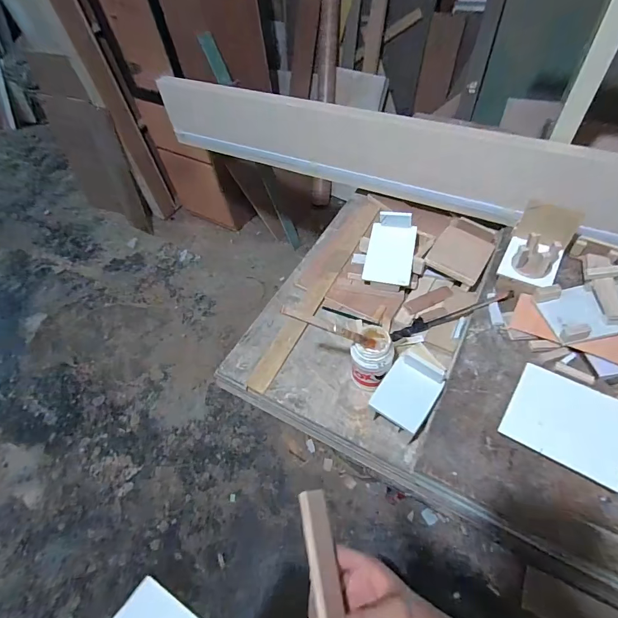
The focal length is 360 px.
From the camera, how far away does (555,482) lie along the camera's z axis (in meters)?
0.539

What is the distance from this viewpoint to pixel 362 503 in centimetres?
130.6

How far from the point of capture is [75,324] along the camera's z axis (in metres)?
1.914

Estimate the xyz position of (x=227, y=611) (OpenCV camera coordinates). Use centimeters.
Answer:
(-26.5, 99.2, 117.7)

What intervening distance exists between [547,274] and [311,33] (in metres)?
2.066

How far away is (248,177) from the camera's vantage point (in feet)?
6.746

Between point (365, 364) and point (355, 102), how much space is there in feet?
6.542

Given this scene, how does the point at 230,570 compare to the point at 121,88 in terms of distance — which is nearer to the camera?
the point at 230,570

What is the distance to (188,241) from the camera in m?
2.339

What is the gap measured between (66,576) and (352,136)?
6.014 feet

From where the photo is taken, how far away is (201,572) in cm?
124.3

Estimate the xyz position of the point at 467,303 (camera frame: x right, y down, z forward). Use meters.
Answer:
(0.354, -0.011, 0.801)

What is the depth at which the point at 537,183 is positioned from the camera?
96.6cm

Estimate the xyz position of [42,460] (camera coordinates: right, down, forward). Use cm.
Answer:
(-111.2, 63.7, 152.8)

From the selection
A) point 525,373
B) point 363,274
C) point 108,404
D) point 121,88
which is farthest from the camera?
point 121,88

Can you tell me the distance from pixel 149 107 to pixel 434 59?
1623mm

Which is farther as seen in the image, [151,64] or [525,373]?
[151,64]

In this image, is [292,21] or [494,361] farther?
[292,21]

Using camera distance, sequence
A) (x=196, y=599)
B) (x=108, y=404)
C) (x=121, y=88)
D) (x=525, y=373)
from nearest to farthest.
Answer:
(x=525, y=373) < (x=196, y=599) < (x=108, y=404) < (x=121, y=88)

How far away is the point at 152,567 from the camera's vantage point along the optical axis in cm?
126.7

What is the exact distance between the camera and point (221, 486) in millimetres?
1418

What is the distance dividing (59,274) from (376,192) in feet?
6.470

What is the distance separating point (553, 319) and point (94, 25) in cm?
212.9
